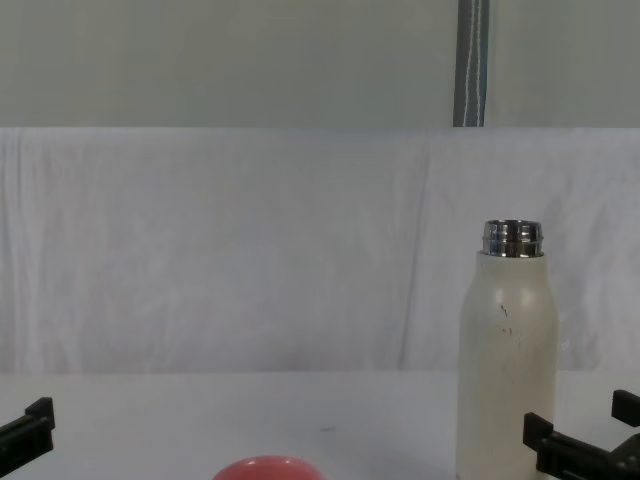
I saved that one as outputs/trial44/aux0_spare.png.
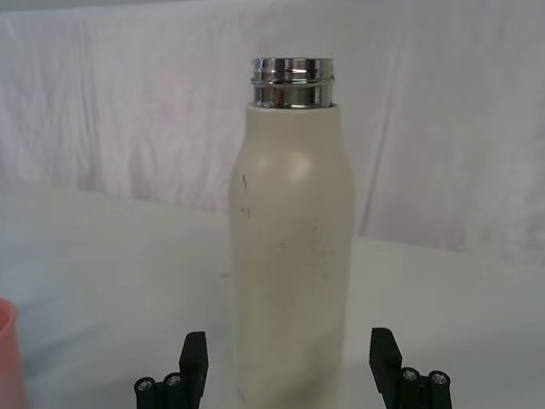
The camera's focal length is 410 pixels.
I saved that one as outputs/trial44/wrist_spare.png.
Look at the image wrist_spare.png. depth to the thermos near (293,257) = 19 centimeters
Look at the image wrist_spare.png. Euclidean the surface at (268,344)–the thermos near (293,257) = 5 centimeters
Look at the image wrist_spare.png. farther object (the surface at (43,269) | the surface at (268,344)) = The surface at (43,269)
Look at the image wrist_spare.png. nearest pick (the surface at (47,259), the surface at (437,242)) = The surface at (47,259)
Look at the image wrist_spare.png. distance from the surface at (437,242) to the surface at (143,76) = 52 centimeters
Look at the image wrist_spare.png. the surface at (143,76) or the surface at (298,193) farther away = The surface at (143,76)
